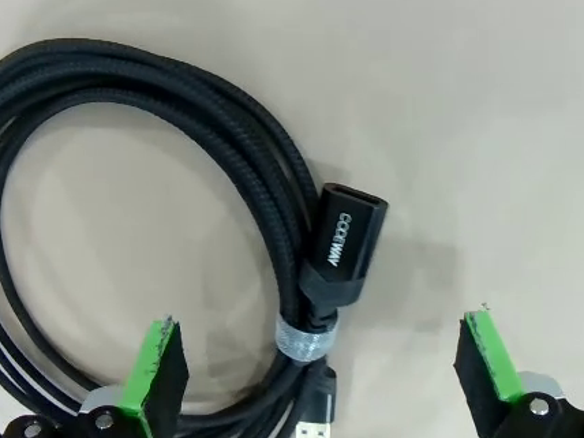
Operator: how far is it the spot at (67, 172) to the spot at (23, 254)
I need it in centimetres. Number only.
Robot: 3.7
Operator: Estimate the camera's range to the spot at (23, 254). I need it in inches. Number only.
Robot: 6.1
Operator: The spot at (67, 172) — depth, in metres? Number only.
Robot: 0.145
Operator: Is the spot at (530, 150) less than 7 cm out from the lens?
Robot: No.
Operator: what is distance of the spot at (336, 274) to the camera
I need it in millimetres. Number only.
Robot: 129
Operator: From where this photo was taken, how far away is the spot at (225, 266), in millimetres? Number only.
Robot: 154
